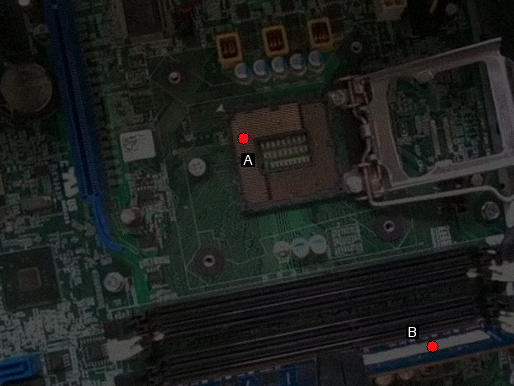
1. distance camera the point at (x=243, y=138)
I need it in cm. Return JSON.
{"result_cm": 19.6}
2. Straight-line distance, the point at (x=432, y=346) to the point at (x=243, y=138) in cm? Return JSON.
{"result_cm": 10.8}
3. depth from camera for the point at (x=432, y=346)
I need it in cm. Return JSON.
{"result_cm": 16.9}
